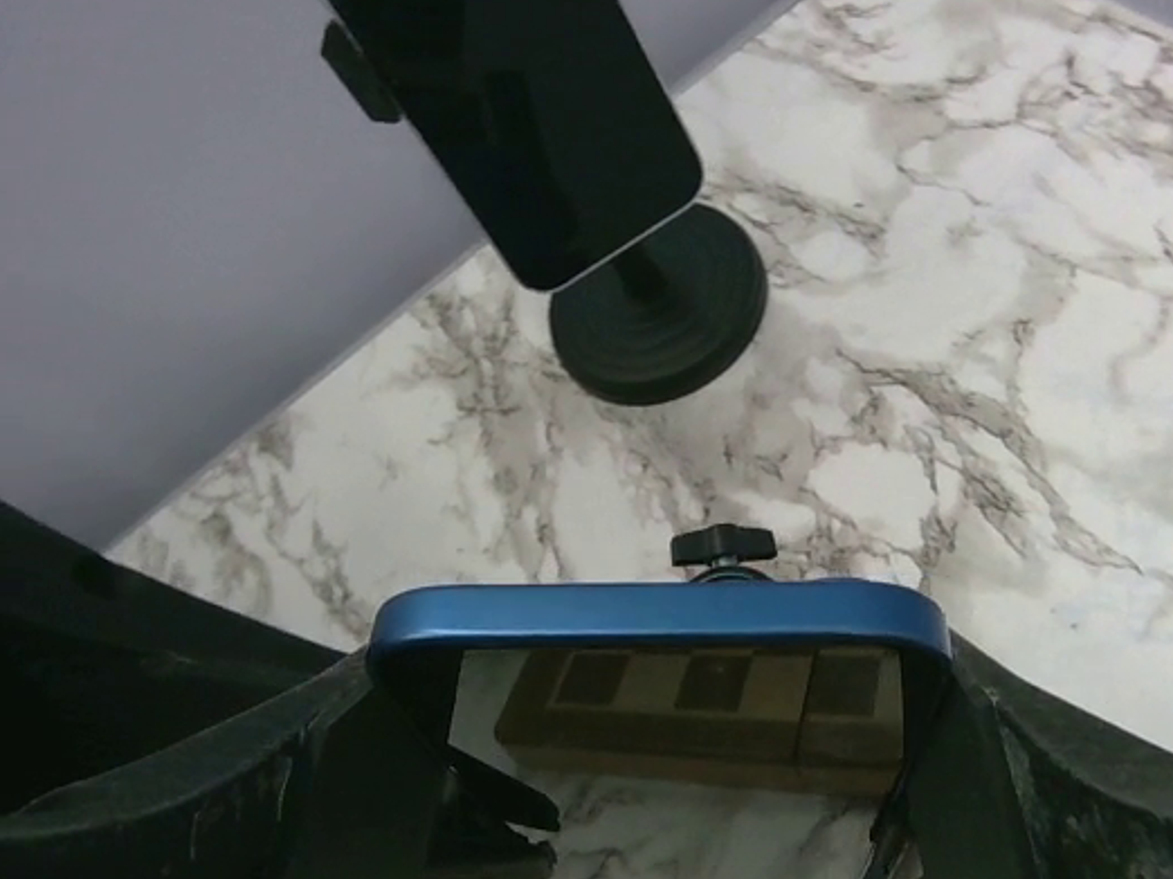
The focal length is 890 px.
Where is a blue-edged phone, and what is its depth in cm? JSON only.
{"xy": [699, 740], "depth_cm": 13.1}
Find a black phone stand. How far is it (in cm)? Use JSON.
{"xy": [659, 320], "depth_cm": 42.2}
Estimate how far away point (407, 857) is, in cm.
12.0
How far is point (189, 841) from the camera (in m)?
0.07
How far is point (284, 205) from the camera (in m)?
0.47
